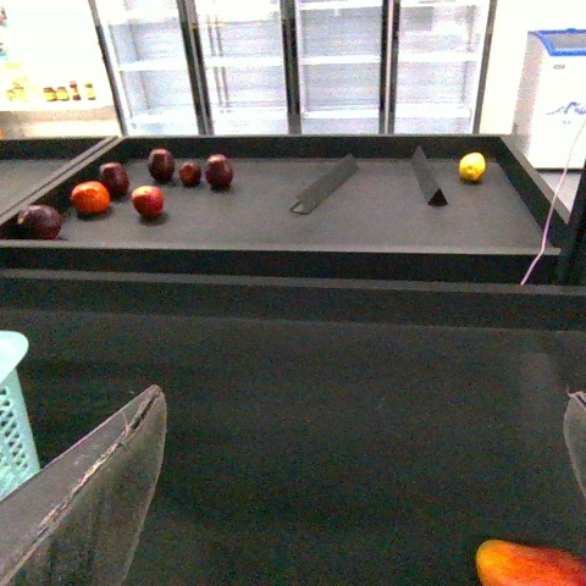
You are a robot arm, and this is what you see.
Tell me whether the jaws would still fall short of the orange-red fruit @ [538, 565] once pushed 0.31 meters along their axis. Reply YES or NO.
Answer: NO.
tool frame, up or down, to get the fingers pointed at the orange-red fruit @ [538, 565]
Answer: Down.
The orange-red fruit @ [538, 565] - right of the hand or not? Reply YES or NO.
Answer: YES.
